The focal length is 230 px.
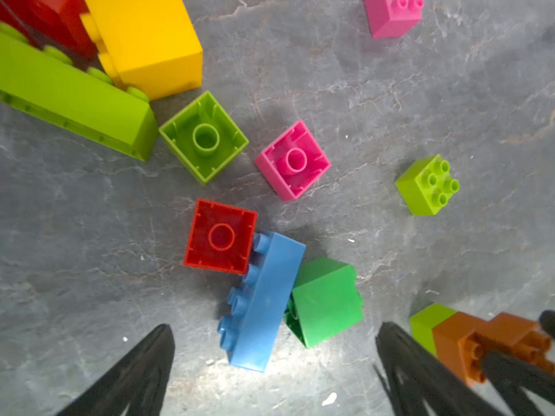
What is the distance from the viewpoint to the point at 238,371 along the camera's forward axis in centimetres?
14.3

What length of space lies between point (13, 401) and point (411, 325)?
0.246 metres

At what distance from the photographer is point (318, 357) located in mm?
161

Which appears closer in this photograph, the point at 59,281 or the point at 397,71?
the point at 59,281

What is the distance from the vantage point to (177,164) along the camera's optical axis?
0.438 feet

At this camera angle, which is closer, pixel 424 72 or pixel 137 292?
pixel 137 292

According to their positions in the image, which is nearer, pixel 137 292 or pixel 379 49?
pixel 137 292

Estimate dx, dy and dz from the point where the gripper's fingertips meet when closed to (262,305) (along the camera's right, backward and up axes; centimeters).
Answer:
(-0.7, -2.4, 0.4)

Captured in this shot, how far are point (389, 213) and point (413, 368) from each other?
0.130m

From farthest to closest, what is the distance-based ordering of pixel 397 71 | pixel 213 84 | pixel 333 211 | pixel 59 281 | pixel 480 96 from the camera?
pixel 480 96 → pixel 397 71 → pixel 333 211 → pixel 213 84 → pixel 59 281

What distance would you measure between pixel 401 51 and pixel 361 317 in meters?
0.197

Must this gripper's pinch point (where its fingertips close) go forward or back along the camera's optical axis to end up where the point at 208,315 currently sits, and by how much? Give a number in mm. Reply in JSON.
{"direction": "forward", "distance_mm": 43}

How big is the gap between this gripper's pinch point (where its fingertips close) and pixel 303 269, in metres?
0.057

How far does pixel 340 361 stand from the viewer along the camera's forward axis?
16.7 cm

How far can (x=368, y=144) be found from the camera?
181mm

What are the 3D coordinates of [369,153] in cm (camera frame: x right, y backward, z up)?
(7.0, -18.0, 3.9)

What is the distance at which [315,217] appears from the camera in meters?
0.164

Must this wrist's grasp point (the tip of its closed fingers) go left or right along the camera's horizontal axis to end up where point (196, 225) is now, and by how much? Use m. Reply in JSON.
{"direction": "left", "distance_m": 0.040}

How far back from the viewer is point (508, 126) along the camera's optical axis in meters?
0.239

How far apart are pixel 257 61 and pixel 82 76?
9.6 centimetres

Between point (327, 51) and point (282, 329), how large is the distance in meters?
0.186

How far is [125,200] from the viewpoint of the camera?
124 millimetres

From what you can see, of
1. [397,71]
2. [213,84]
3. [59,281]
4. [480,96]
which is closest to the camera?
[59,281]

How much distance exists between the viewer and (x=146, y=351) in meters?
0.079

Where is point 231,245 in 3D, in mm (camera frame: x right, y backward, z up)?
(-25, -125, -19)

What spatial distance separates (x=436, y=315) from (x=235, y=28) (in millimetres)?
242

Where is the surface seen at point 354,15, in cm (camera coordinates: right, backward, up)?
(5.9, -18.0, 13.8)
